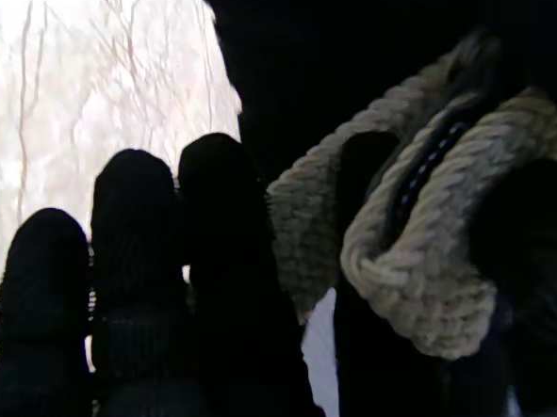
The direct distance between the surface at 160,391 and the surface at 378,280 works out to 4.4 cm.
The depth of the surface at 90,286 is 10.5 cm.
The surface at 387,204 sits 9.6 cm from the camera.
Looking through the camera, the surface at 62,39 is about 28.3 cm away.
